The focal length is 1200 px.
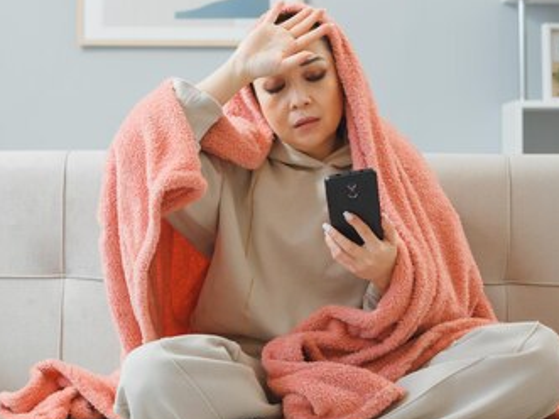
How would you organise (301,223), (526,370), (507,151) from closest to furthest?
(526,370)
(301,223)
(507,151)

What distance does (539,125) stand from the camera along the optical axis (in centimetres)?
377

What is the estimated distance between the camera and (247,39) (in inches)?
86.5

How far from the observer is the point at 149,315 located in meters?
2.05

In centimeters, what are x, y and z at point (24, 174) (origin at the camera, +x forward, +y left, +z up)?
(239, 51, 7)

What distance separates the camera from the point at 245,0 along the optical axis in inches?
147

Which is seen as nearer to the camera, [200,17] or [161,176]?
[161,176]

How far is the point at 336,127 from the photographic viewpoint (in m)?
2.29

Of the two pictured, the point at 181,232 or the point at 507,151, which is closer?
the point at 181,232

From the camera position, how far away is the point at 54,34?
3.79m

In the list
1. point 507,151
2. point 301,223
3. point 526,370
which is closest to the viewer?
point 526,370

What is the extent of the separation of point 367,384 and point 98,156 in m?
0.79

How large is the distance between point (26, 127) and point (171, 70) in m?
0.50

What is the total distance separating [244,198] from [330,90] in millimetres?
258

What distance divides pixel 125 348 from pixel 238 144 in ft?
1.37

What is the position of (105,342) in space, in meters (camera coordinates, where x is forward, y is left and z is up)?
(2.33, 0.34, -0.26)

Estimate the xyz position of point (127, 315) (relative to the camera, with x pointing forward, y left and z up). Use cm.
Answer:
(210, 27, -18)

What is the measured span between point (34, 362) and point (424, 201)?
815 millimetres

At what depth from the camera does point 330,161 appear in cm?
228

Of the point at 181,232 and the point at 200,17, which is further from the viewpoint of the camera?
the point at 200,17

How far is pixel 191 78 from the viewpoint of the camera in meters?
3.75

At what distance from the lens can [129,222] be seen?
2.10m

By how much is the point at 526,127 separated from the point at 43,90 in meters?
1.54
